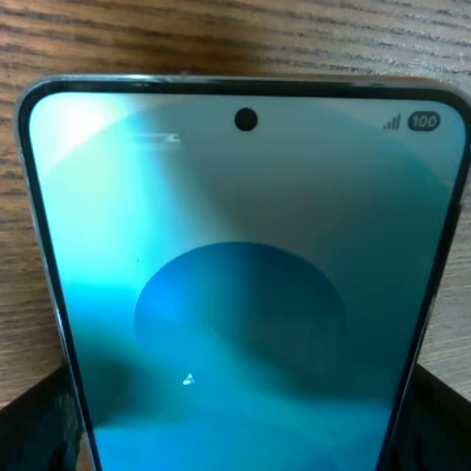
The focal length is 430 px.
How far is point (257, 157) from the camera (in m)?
0.062
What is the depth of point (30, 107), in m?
0.059
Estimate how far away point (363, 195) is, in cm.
6.5
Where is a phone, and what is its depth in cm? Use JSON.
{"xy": [245, 198], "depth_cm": 6.4}
